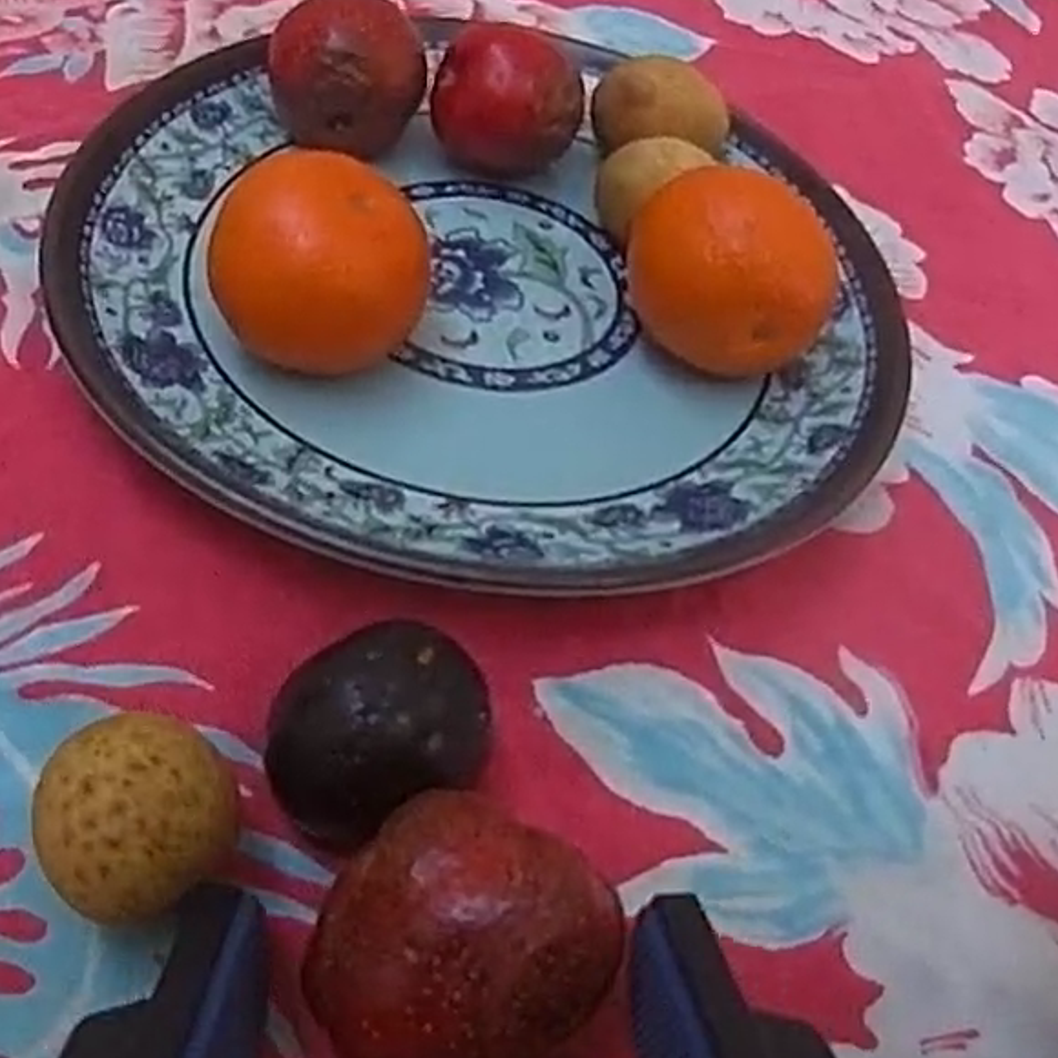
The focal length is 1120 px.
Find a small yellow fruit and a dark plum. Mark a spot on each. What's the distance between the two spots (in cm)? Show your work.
Small yellow fruit: pixel (135, 814), depth ≈ 11.3 cm
Dark plum: pixel (378, 732), depth ≈ 12.3 cm
Gap in the image plane ≈ 2.6 cm
Depth gap = 12.3 - 11.3 = 1.0 cm
Straight-line distance = sqrt(gap in the image plane^2 + depth gap^2) = sqrt(2.6^2 + 1.0^2) = 2.8 cm
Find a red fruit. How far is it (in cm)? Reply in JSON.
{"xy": [460, 969], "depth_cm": 10.2}
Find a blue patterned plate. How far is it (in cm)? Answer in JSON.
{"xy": [542, 500], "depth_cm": 16.3}
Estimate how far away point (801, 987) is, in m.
0.13
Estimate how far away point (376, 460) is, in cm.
16.3
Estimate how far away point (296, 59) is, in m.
0.18
